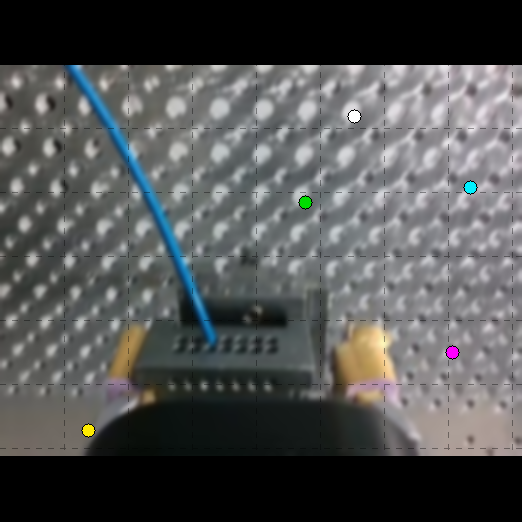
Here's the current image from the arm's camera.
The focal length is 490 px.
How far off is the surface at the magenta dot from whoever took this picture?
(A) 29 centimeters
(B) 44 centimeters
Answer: A
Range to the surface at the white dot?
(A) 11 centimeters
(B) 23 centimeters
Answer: B
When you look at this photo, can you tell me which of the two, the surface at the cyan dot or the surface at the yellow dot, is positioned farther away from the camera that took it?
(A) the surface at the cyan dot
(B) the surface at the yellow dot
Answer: B
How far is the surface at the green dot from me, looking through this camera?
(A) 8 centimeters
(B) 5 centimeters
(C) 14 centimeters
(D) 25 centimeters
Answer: D
